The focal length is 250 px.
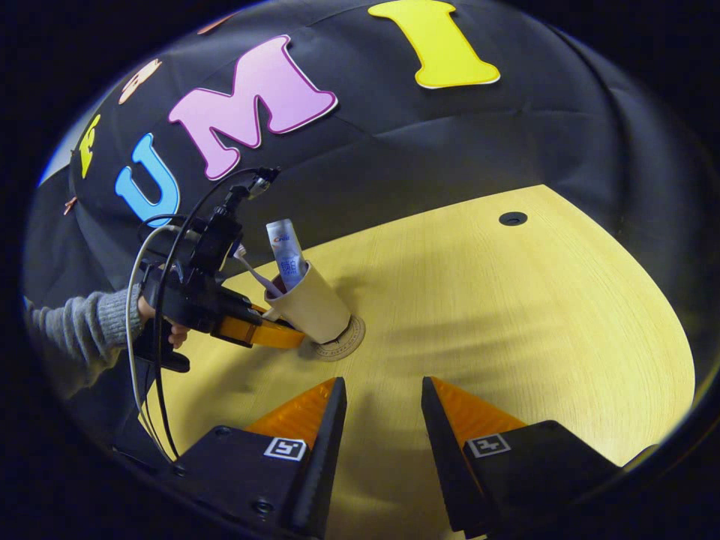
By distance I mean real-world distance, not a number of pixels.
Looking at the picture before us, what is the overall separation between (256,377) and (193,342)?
0.396 meters

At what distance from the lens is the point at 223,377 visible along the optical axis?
1.147 ft

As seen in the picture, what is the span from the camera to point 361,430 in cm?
18.3

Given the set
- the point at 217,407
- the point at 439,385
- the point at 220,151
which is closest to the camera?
the point at 439,385

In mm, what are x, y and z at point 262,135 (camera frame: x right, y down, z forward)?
(-205, -311, 391)

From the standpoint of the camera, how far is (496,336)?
0.203 m

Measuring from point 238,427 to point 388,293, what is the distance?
323 millimetres

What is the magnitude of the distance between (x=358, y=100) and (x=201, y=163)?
39.4 centimetres

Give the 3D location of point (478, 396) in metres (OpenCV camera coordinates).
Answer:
(0.100, 0.124, 0.163)

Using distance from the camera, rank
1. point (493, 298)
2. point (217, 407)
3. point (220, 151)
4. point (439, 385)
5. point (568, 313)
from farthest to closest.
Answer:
point (220, 151) → point (217, 407) → point (493, 298) → point (568, 313) → point (439, 385)

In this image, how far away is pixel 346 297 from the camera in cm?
38.3

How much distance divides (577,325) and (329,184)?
1.651 ft

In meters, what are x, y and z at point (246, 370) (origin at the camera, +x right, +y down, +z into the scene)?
(-0.194, 0.188, 0.340)

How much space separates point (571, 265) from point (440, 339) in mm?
197

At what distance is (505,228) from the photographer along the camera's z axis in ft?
1.095

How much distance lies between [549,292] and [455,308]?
11.4 centimetres

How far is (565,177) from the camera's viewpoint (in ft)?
1.124

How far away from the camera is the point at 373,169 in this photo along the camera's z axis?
447 millimetres

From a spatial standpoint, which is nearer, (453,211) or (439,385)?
(439,385)

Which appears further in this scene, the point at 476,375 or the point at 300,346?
the point at 300,346

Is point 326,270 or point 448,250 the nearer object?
point 448,250

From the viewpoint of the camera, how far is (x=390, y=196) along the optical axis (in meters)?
0.492

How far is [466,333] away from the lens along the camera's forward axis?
22.5cm
